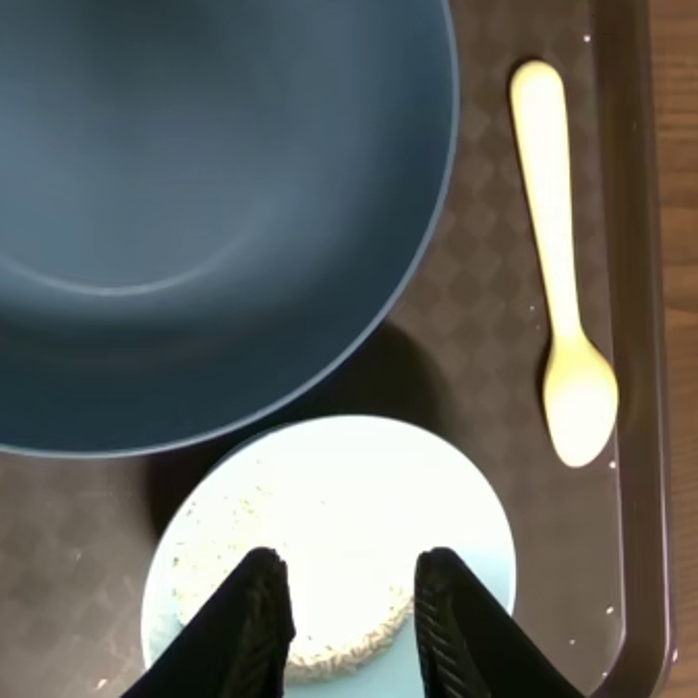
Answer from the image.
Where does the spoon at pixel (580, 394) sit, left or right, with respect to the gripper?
right
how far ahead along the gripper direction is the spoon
approximately 16.4 cm
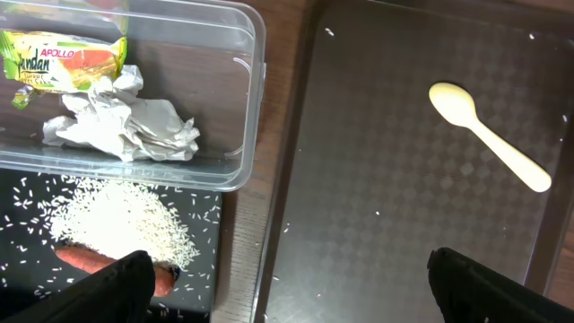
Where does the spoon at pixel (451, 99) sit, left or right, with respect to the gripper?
right
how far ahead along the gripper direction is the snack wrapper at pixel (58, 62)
approximately 21.9 cm
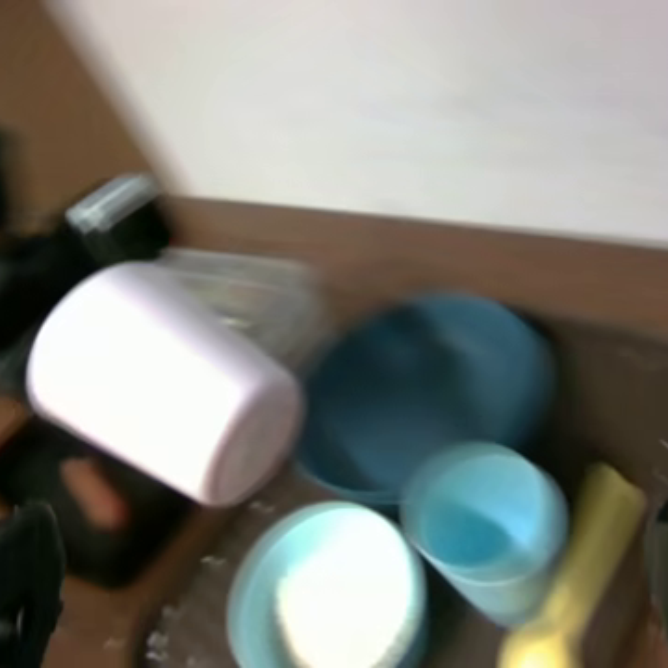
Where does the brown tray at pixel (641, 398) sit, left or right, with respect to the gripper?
right
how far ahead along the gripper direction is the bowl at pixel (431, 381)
approximately 38.0 cm
